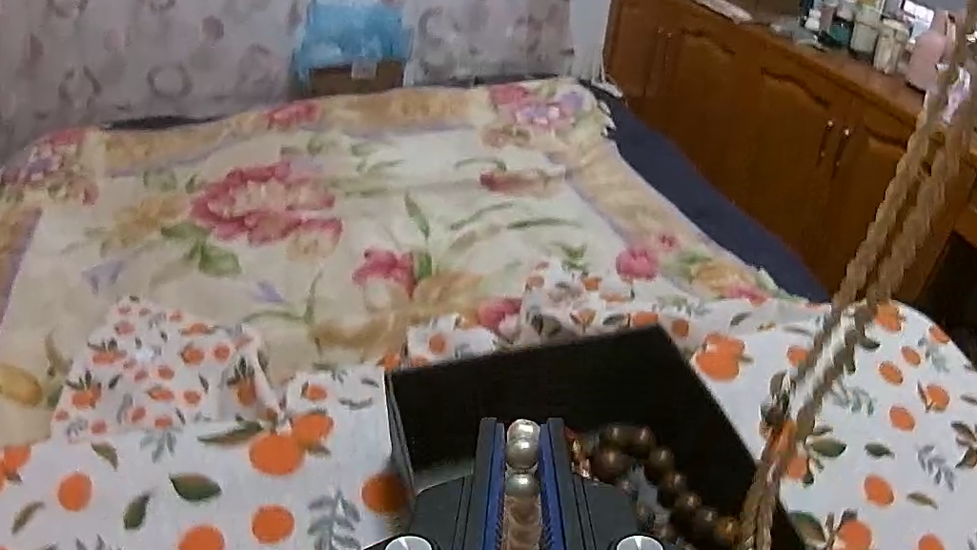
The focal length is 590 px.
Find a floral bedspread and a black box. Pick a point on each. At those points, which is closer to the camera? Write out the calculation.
Floral bedspread: at (324, 225), depth ≈ 89.0 cm
Black box: at (626, 376), depth ≈ 27.3 cm
Compare the depths: 27.3 < 89.0
Closer: black box
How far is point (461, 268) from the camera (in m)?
0.833
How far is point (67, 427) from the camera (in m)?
0.498
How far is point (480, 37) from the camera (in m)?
1.931
